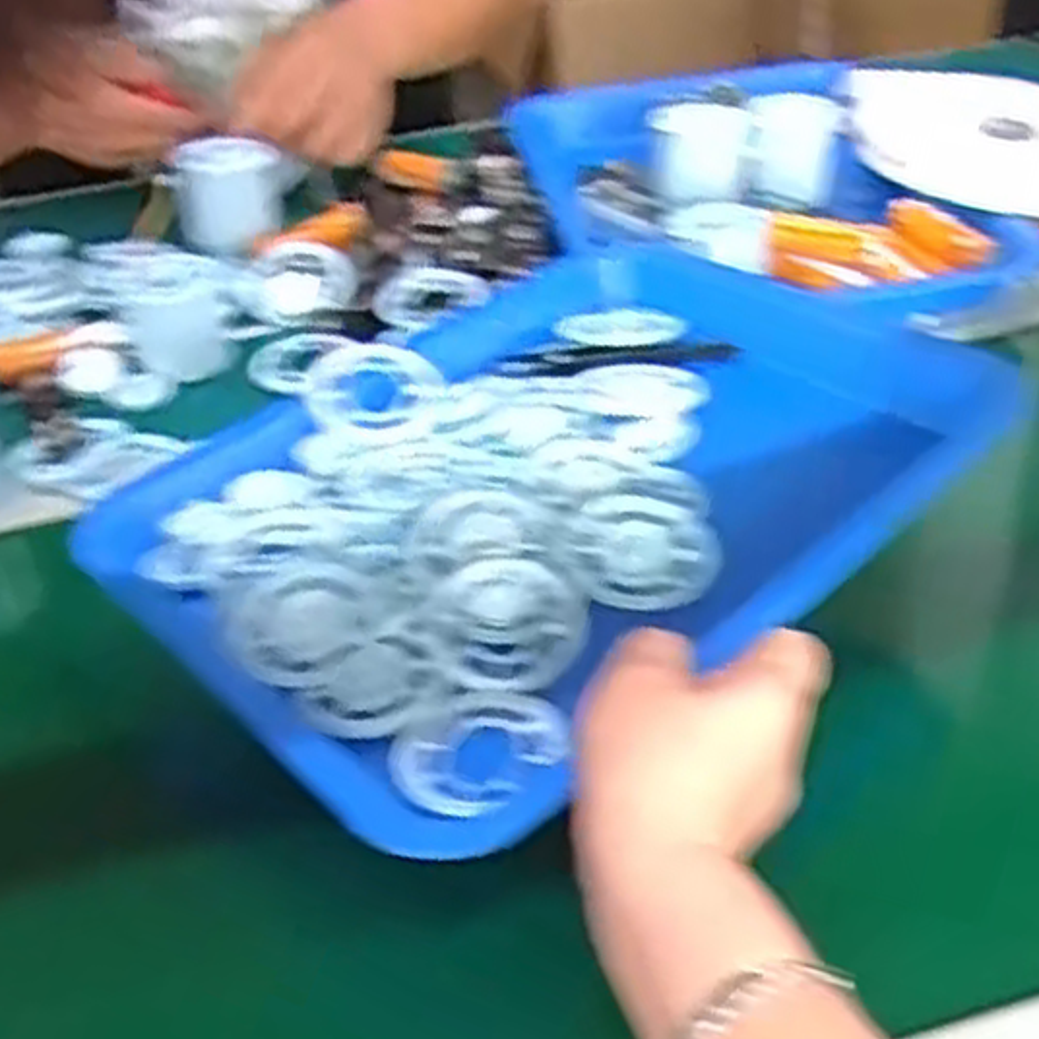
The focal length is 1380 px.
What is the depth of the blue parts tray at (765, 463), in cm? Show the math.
Endpoints: (354, 837), (971, 347)
True size ~ 33.1 cm
Size in pixels = sqrt((971 - 354)**2 + (837 - 347)**2) = 788 px
Distance from the camera = focal length * true size / size in pixels = 1380 * 33.1 / 788 = 58.0 cm
